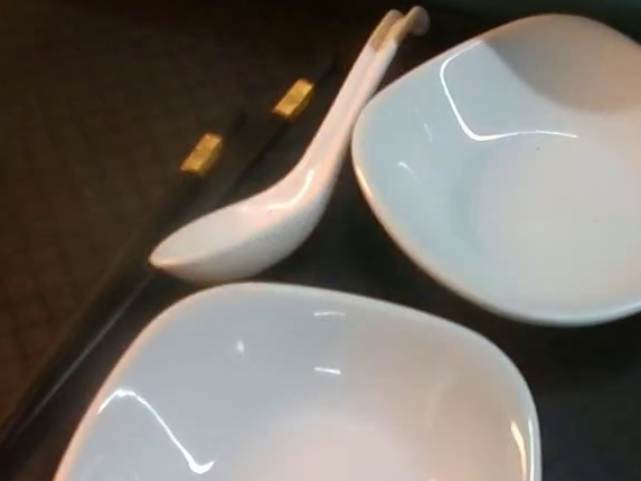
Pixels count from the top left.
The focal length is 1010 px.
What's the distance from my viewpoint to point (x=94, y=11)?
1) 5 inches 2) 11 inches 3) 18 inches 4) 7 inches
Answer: 3) 18 inches
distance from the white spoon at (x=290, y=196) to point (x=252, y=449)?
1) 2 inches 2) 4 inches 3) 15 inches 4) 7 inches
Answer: 2) 4 inches
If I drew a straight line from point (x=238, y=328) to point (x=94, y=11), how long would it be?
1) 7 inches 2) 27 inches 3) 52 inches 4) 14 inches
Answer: 1) 7 inches
